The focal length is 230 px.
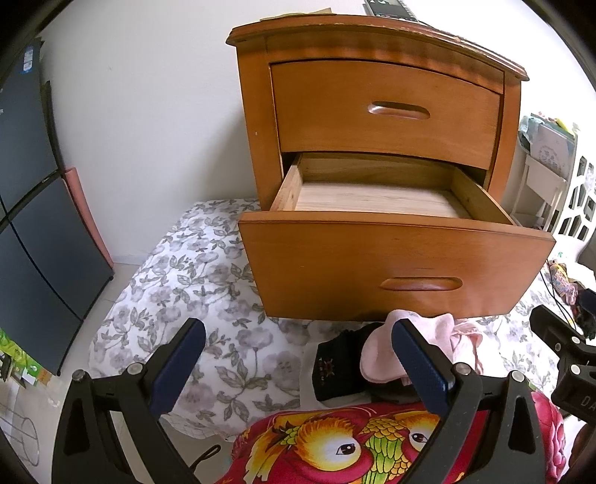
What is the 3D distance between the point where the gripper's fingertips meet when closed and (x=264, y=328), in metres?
0.309

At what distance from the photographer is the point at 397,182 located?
0.446 m

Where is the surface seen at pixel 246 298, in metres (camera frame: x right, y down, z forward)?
(-0.108, 0.089, 0.474)

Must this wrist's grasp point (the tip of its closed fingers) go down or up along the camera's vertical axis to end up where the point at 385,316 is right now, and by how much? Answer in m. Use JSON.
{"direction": "down", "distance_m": 0.041}

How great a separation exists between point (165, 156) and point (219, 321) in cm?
74.6

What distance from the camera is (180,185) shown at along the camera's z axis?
0.851 meters

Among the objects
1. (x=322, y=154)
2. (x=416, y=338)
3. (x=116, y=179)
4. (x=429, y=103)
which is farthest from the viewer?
(x=116, y=179)

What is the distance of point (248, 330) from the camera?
41.5cm

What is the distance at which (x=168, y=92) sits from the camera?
0.581 meters

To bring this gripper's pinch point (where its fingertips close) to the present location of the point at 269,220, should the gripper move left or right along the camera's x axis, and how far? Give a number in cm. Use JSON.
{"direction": "left", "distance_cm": 2.3}

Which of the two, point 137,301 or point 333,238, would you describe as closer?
point 333,238

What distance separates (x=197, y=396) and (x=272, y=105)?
488 millimetres

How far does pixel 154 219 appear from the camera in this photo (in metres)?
1.004

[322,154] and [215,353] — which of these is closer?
[215,353]

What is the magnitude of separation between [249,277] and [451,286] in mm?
418

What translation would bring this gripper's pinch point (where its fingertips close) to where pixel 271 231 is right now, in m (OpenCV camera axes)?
(-0.022, -0.057, 0.071)

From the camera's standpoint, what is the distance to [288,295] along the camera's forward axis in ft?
0.848

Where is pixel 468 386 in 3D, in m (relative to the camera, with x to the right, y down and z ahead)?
(0.057, 0.043, 0.050)

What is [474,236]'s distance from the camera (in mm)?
170

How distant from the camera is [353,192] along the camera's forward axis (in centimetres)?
42.9

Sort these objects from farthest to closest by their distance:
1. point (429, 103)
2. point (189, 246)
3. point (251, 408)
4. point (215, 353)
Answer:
point (189, 246), point (215, 353), point (251, 408), point (429, 103)

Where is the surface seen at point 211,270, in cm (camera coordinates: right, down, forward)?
(-21.6, 3.6, 54.7)

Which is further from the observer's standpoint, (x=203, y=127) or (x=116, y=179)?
(x=116, y=179)

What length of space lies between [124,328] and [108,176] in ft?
3.110

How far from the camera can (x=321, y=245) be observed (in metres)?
0.205

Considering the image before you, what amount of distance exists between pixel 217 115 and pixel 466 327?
86.6 centimetres

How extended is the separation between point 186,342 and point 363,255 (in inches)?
6.55
